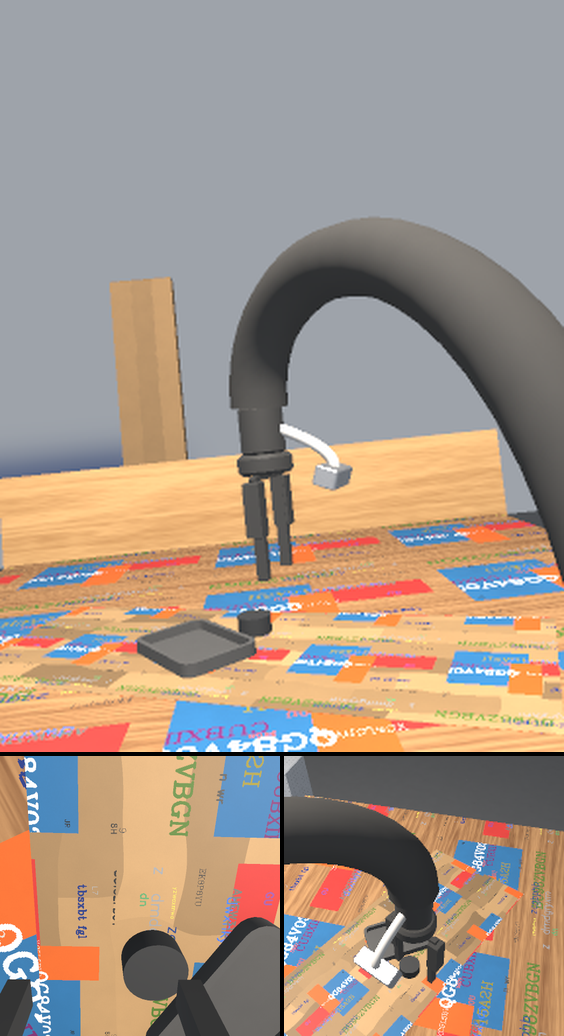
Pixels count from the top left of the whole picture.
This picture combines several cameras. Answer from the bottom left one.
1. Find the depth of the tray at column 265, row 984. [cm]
It's roughly 20.3 centimetres from the lens.
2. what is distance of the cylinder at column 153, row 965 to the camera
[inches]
Somewhere near 6.6 inches.
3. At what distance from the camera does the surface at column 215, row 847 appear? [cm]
The depth is 16.8 centimetres.
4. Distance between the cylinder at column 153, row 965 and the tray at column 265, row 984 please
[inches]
3.5 inches or so.
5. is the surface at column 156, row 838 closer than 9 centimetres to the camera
no
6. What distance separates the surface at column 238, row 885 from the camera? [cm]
17.8 centimetres, roughly.
